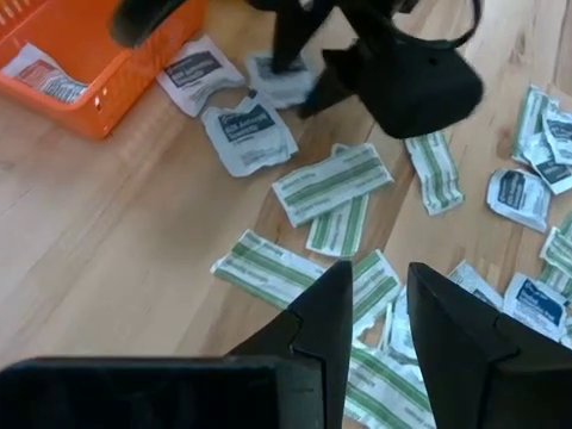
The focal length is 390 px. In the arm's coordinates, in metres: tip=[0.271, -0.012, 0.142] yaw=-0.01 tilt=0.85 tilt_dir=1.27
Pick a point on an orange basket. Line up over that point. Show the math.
Orange basket: at (62, 25)
Spot straight below the gripper: (290, 348)
Error right in the image ≈ -0.169 m
Error up in the image ≈ 0.197 m
Image right, in the arm's axes = (cos(yaw), sin(yaw)) = (cos(-0.01), sin(-0.01)) = (1.000, -0.010)
Image up, in the arm's axes = (-sin(yaw), cos(yaw)) = (0.010, 1.000)
Move = error right * image right + error up * image up = -0.169 * (1.000, -0.010) + 0.197 * (0.010, 1.000) = (-0.167, 0.199) m
New position = tip + move = (0.271, -0.012) + (-0.167, 0.199) = (0.104, 0.187) m
Length of the move = sqrt((-0.167)^2 + 0.199^2) = 0.260 m
Lined up before the move (within 0.02 m)? 0.260 >= 0.02, so no
